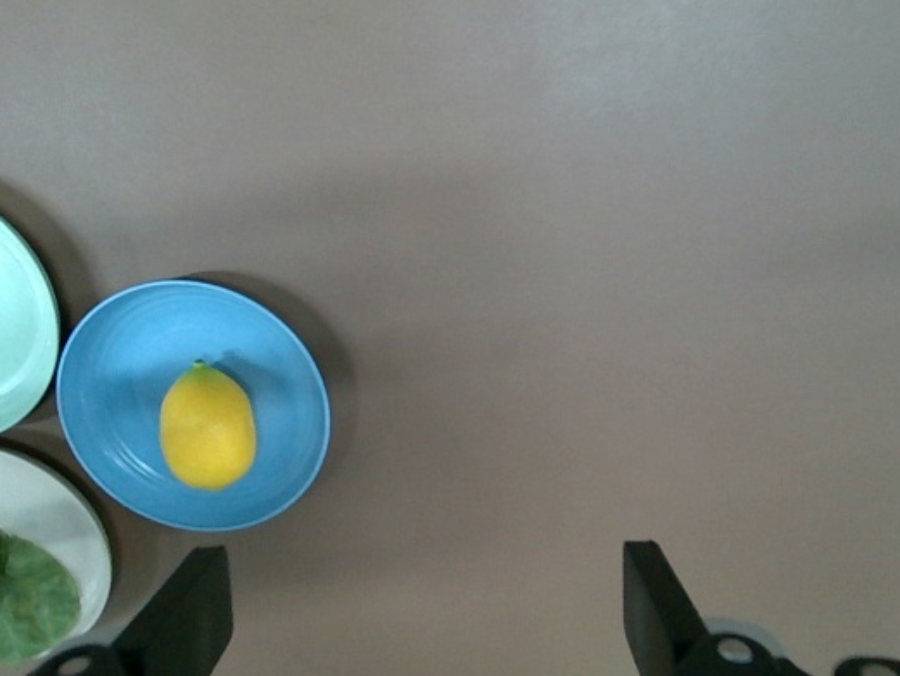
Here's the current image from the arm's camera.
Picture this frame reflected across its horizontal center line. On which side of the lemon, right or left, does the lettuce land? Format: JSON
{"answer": "left"}
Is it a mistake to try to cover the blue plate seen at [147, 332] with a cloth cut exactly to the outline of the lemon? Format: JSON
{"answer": "yes"}
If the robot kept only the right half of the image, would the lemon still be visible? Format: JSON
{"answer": "no"}
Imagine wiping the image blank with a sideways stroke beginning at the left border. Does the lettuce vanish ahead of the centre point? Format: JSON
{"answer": "yes"}
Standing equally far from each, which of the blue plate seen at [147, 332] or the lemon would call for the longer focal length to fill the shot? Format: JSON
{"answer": "the lemon"}
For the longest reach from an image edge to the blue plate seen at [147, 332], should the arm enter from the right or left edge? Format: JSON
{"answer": "right"}
